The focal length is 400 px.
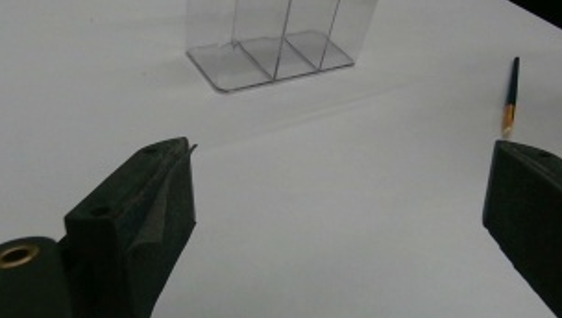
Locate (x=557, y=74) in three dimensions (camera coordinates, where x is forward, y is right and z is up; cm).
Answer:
(39.7, 28.7, 8.7)

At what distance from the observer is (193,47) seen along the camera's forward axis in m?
0.276

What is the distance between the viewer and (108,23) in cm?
30.1

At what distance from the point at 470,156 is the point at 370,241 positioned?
11.7cm

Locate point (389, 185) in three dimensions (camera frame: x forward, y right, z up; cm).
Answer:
(23.3, 6.4, -1.6)

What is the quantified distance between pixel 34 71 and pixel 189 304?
17.9 centimetres

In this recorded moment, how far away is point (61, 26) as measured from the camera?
0.940ft

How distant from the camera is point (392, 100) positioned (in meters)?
0.300

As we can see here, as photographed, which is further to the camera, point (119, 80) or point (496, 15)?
point (496, 15)

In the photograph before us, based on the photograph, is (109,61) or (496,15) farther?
(496,15)

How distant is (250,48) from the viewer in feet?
0.825

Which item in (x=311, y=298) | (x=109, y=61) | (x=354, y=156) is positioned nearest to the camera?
(x=311, y=298)

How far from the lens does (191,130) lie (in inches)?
9.22

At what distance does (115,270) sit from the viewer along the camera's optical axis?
6.9 centimetres

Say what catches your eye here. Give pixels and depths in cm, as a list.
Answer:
- organizer (281,10): 24.3 cm
- pencil (511,95): 33.1 cm

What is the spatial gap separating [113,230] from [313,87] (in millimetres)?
240

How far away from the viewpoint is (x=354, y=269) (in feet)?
0.615
